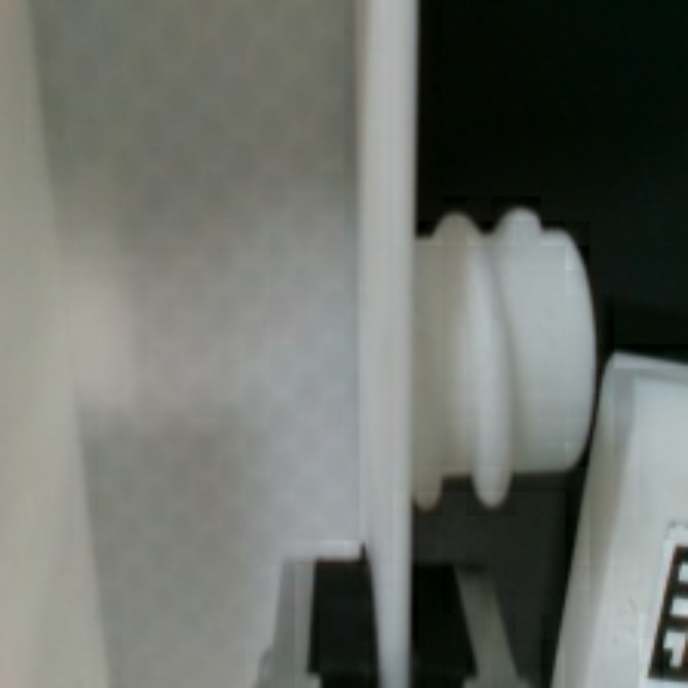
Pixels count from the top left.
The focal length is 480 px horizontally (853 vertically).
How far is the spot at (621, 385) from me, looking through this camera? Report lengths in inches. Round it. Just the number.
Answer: 4
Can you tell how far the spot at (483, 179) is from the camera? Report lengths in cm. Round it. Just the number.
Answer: 10
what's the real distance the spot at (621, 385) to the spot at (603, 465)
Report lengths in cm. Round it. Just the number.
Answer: 1
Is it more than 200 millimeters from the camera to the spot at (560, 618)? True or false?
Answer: false
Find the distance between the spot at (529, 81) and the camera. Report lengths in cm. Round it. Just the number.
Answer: 10
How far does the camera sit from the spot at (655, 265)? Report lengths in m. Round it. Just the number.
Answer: 0.11
